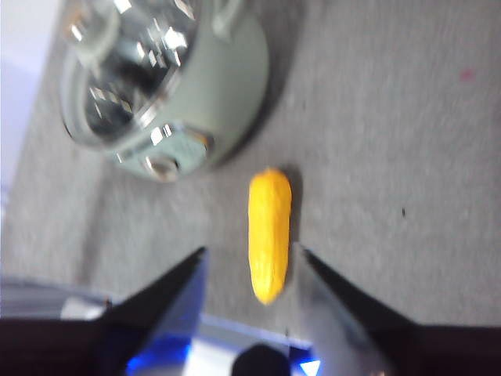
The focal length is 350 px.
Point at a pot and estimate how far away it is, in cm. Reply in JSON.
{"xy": [236, 87], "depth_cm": 37.3}
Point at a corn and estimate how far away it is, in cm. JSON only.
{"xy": [270, 236], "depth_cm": 35.6}
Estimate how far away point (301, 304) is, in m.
0.13
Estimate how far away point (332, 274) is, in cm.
10.7
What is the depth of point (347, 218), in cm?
34.2
